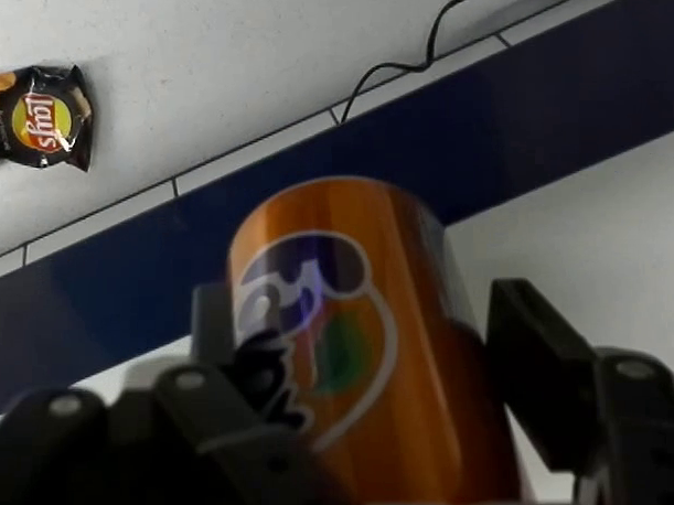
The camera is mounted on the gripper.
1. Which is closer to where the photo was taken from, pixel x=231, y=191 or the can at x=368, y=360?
The closer one is the can at x=368, y=360.
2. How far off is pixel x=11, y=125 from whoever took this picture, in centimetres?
Its depth is about 81.8 centimetres.
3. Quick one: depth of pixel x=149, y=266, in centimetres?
25.5 centimetres or so.
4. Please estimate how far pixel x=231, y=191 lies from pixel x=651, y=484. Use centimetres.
Somewhere around 18.8 centimetres.
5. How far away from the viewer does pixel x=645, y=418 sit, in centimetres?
That's 11.9 centimetres.
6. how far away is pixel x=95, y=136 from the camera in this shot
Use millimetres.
I'd say 887 millimetres.
